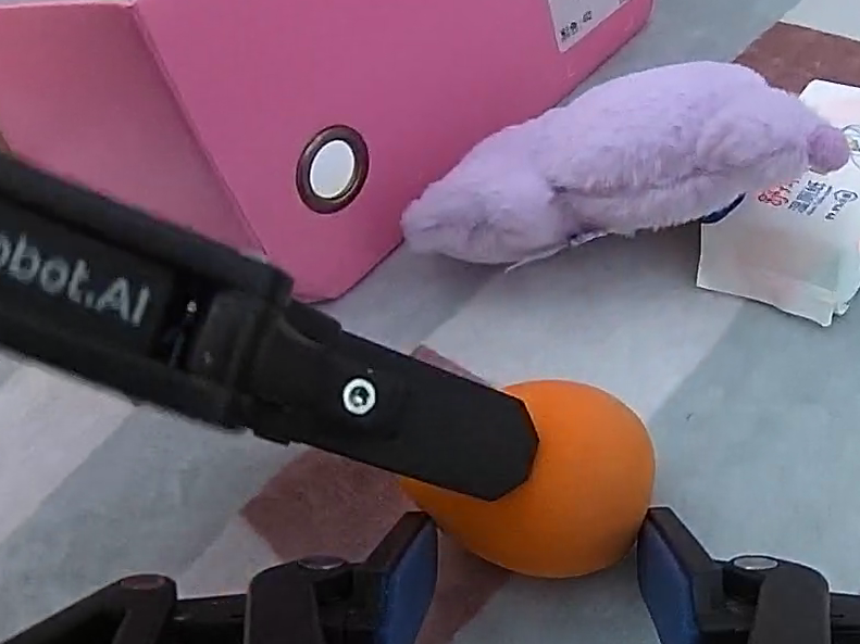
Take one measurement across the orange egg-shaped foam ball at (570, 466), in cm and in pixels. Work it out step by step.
Real size ~ 4.0 cm
Edge pixels: (471, 555), (633, 411)
Size in pixels = sqrt((633 - 471)**2 + (555 - 411)**2) = 217 px
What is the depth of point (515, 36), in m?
0.258
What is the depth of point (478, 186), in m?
0.202
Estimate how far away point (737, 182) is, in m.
0.174
